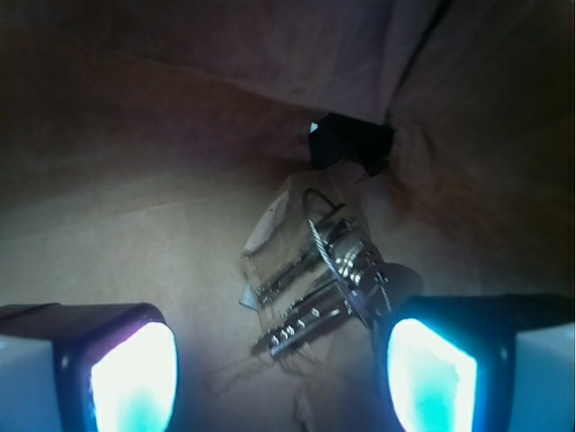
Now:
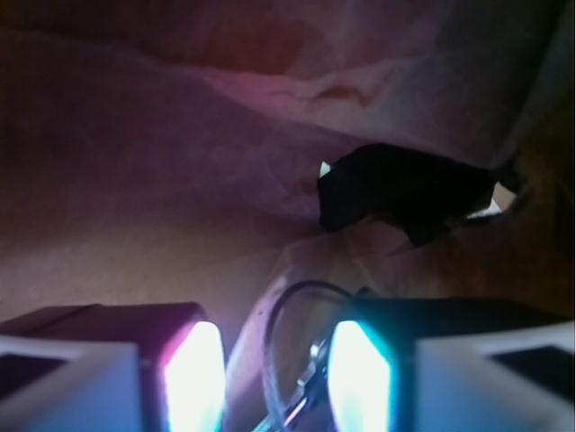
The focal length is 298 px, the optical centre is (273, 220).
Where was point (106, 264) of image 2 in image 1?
[175, 188]
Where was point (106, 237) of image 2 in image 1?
[174, 172]
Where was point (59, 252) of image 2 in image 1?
[148, 181]
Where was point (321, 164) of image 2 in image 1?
[311, 123]
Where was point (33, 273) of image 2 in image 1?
[133, 192]
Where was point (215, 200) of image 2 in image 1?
[240, 149]
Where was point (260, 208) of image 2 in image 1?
[270, 155]
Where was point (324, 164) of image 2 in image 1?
[313, 123]
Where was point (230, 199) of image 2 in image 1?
[250, 149]
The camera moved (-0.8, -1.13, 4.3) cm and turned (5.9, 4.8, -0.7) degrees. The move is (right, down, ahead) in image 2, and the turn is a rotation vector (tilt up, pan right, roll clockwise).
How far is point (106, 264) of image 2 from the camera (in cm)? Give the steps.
In image 1: (175, 188)
Lens distortion: small
Corrected for the turn = (175, 188) rotated by (-5.9, -4.8, 0.7) degrees = (147, 217)
Shift in y = 217 - 264 = -47 px
Pixels from centre = 217 - 220 = -3 px
Depth = (focal length * move down - pixels from centre * move ahead) / shift = (298 * (-1.13) - (-3) * 4.3) / (-47) = (-336.74 - (-12.9)) / (-47) = -323.84 / (-47) = 6.9 cm
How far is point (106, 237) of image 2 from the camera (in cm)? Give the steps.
In image 1: (174, 172)
Lens distortion: small
Corrected for the turn = (174, 172) rotated by (-5.9, -4.8, 0.7) degrees = (147, 201)
Shift in x = 147 - 106 = 41 px
Pixels from centre = 147 - 273 = -126 px
Depth = (focal length * move right - pixels from centre * move ahead) / shift = (298 * (-0.8) - (-126) * 4.3) / 41 = (-238.4 - (-541.8)) / 41 = 303.4 / 41 = 7.4 cm
